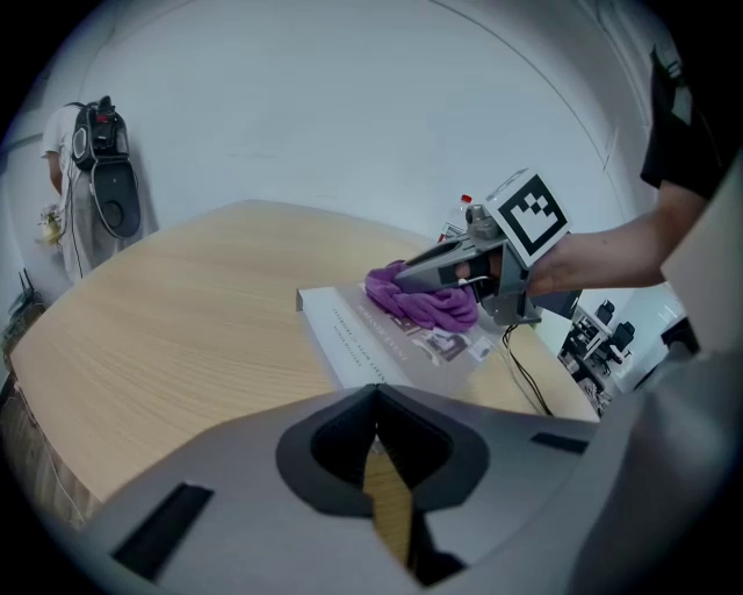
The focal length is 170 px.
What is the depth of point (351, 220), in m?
0.756
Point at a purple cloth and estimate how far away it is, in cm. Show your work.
Pixel: (449, 310)
Edges: (366, 276), (476, 318)
Size in pixels = sqrt((476 - 366)**2 + (318 - 276)**2) = 118 px
True size ~ 14.1 cm
Distance from the camera = focal length * true size / size in pixels = 170 * 14.1 / 118 = 20.3 cm
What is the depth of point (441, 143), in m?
0.671
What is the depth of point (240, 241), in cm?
32.6
